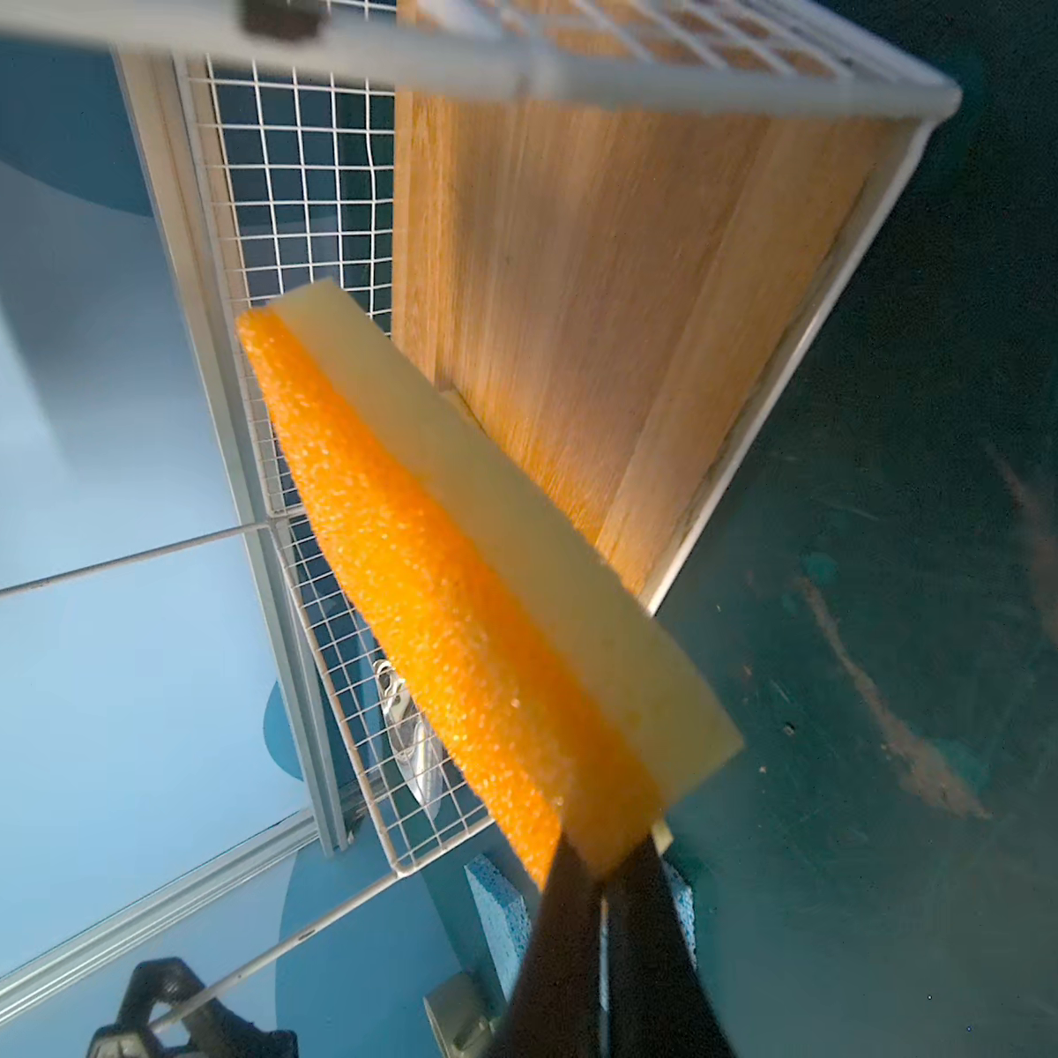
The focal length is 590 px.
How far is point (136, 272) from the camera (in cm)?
32.5
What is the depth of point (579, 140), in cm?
15.3
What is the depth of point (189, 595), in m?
0.480
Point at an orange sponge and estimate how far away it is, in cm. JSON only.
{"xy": [583, 725], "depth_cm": 7.8}
